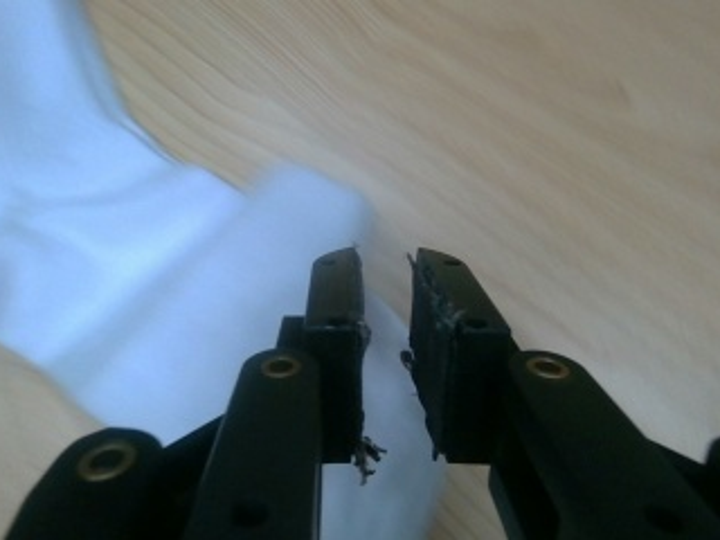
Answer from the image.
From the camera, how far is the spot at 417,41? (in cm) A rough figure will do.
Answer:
20cm
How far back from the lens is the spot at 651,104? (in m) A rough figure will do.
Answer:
0.19m
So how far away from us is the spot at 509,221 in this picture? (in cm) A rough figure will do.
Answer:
17cm
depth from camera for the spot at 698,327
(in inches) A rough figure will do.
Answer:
6in
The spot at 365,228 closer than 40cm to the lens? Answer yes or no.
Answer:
yes
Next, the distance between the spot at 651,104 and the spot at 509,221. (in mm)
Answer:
79mm
